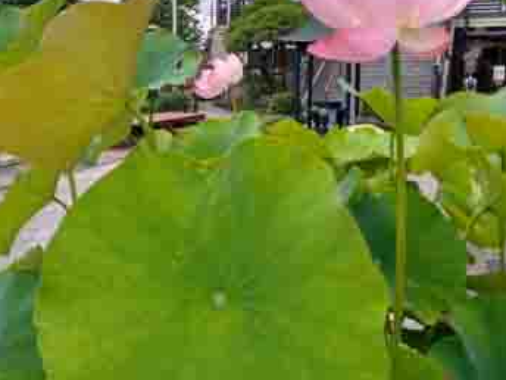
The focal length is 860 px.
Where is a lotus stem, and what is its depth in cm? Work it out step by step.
Pixel: (400, 196)
Endpoints: (394, 355), (397, 46)
Apparent size = sqrt((397 - 394)^2 + (355 - 46)^2) = 309 px
Actual size ≈ 36.9 cm
Distance = focal length * actual size / apparent size = 860 * 36.9 / 309 = 102.7 cm
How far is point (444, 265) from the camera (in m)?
1.08
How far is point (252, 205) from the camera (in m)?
1.02
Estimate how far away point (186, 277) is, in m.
1.02
